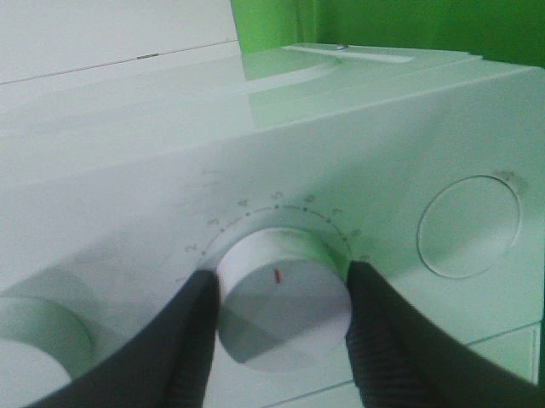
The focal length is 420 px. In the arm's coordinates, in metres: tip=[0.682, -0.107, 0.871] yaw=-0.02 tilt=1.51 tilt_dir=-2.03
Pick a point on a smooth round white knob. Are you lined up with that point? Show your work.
Smooth round white knob: pixel (280, 320)
Where the gripper would land if it went straight down: (273, 299)
Gap right in the image ≈ 0.004 m
Gap up in the image ≈ 0.010 m, ignoring height (the point only appears below the landing spot because of the viewpoint)
Image right, in the arm's axes = (cos(yaw), sin(yaw)) = (cos(-0.02), sin(-0.02)) = (1.000, -0.020)
Image up, in the arm's axes = (-sin(yaw), cos(yaw)) = (0.020, 1.000)
Move = gap right × image right + gap up × image up = 0.004 × (1.000, -0.020) + 0.010 × (0.020, 1.000) = (0.004, 0.010) m
New position = tip + move = (0.682, -0.107) + (0.004, 0.010) = (0.686, -0.097) m
Distance to move = √(0.004² + 0.010²) = 0.011 m
Lined up (within 0.02 m)? 0.011 < 0.02, so yes
